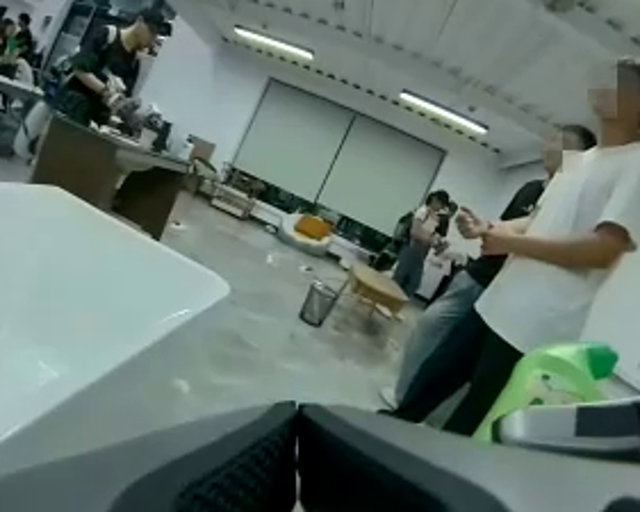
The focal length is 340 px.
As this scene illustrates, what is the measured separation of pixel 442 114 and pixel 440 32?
1218 millimetres

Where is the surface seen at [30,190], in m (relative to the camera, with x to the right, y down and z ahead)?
(-0.905, -0.199, 0.860)

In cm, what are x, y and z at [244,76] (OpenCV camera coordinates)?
(-116.1, -285.1, 494.1)

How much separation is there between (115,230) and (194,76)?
17.048 ft

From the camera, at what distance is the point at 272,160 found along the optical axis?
521.8 cm

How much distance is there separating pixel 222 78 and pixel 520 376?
583.8cm

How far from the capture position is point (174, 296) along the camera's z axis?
0.73m

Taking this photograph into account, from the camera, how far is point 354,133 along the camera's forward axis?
5053 millimetres

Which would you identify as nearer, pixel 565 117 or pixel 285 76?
pixel 565 117

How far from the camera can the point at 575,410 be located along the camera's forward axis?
151mm

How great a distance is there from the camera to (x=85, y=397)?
381mm

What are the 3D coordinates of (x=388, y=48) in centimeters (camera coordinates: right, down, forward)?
(87.6, -253.4, 380.1)

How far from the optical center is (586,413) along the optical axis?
145 mm

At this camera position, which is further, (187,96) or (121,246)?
(187,96)

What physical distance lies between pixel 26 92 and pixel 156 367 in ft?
12.92

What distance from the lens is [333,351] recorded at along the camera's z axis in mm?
2365

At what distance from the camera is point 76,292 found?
21.60 inches

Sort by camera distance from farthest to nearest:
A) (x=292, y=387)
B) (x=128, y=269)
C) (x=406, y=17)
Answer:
(x=406, y=17)
(x=292, y=387)
(x=128, y=269)

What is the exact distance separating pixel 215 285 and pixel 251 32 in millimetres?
4514

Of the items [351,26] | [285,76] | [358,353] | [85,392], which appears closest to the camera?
[85,392]

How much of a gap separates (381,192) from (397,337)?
8.423 ft

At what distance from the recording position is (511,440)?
0.528ft
